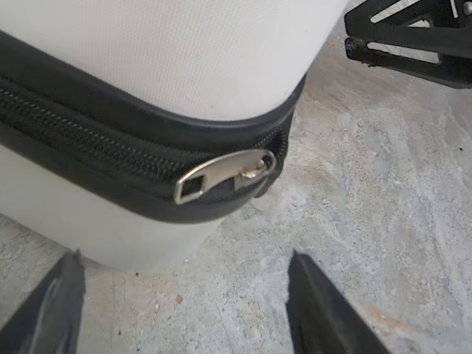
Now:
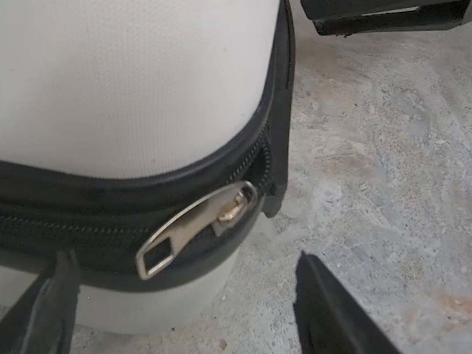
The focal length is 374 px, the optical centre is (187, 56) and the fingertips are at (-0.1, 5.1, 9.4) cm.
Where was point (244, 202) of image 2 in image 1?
[263, 168]
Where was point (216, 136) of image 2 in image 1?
[260, 104]
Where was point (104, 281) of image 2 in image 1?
[128, 198]
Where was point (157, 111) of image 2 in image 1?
[235, 65]
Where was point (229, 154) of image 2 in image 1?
[262, 125]
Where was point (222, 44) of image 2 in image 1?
[307, 26]
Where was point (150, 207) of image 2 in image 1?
[190, 147]
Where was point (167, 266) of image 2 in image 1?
[196, 199]
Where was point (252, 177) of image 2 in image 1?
[272, 150]
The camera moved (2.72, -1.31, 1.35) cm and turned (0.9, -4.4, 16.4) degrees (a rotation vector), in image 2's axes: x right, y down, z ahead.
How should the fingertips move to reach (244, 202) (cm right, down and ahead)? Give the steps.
Same point in image 1: (263, 168)
Lens distortion: small
Corrected for the turn = (263, 168) rotated by (-0.9, 4.4, -16.4) degrees = (324, 146)
Parallax in x = 324 − 244 = 80 px
Pixels from centre = 324 − 187 = 137 px
Depth = (focal length × move right − pixels from centre × move ahead) / parallax = (374 × 2.72 − 137 × 1.35) / 80 = (1017.28 − 184.95) / 80 = 832.33 / 80 = 10.4 cm
Right of the camera ≈ 1.6 cm
Down from the camera ≈ 3.8 cm
From the fingertips = (right, down, depth) − fingertips = (1.6, 3.8, 10.4) − (-0.1, 5.1, 9.4) = (1.7, -1.3, 1.0) cm
Between the fingers? maybe
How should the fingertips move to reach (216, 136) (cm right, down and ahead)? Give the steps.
Same point in image 1: (260, 104)
Lens distortion: small
Corrected for the turn = (260, 104) rotated by (-0.9, 4.4, -16.4) degrees = (302, 84)
Parallax in x = 302 − 216 = 86 px
Pixels from centre = 302 − 187 = 115 px
Depth = (focal length × move right − pixels from centre × move ahead) / parallax = (374 × 2.72 − 115 × 1.35) / 86 = (1017.28 − 155.25) / 86 = 862.03 / 86 = 10.0 cm
Right of the camera ≈ 0.8 cm
Down from the camera ≈ 2.0 cm
From the fingertips = (right, down, depth) − fingertips = (0.8, 2.0, 10.0) − (-0.1, 5.1, 9.4) = (0.9, -3.1, 0.6) cm
Between the fingers? no
